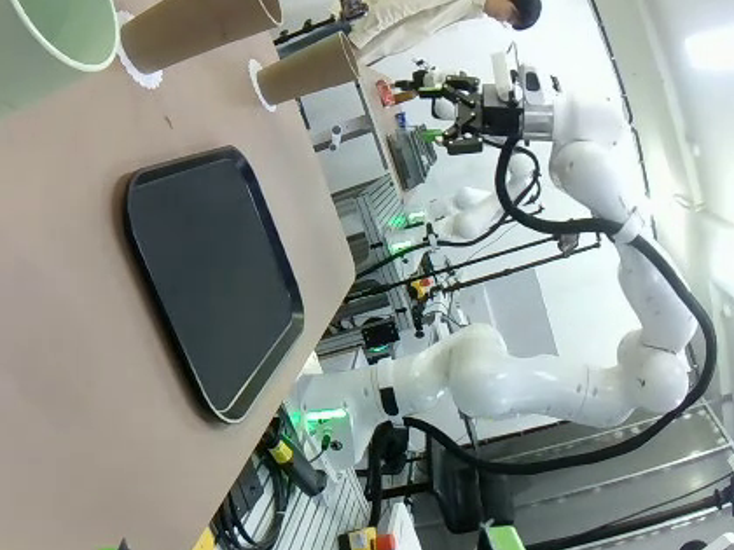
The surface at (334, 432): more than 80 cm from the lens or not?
yes

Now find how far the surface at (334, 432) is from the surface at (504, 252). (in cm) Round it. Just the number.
159

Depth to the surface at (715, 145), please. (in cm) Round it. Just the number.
318

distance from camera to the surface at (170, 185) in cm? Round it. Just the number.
62

